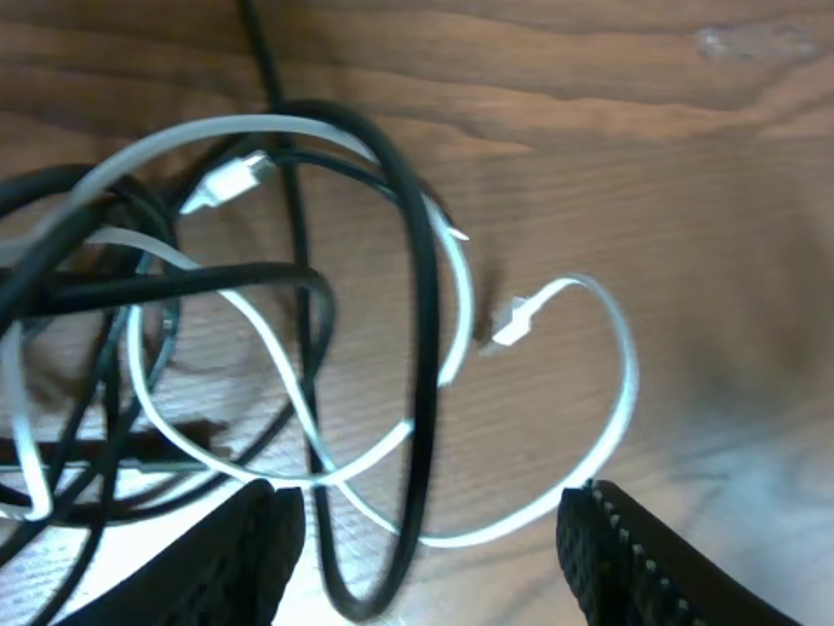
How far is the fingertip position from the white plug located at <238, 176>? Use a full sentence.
The white plug located at <238, 176> sits 0.125 meters from the gripper's fingertips.

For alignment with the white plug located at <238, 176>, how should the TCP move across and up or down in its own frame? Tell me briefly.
Shift 0.060 meters to the left and 0.034 meters up.

